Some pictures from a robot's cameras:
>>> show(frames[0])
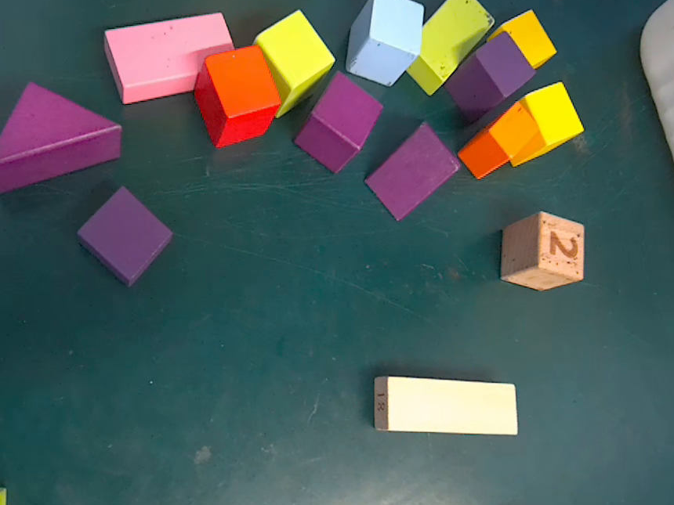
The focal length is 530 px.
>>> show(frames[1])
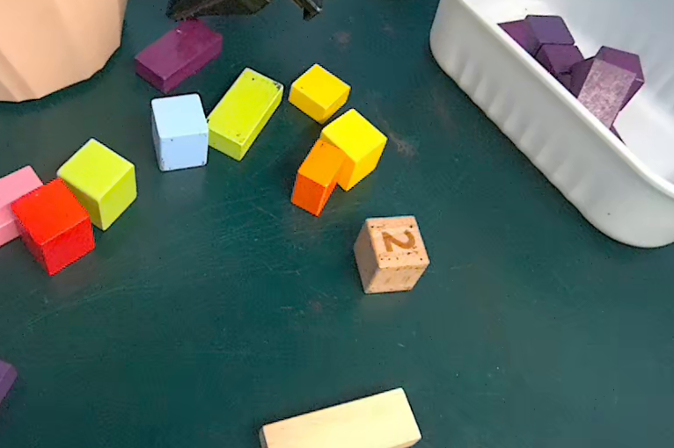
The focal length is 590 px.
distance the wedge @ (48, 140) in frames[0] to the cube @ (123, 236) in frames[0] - 0.047 meters
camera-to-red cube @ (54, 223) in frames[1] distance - 0.297 meters
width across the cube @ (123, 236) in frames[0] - 0.032 meters
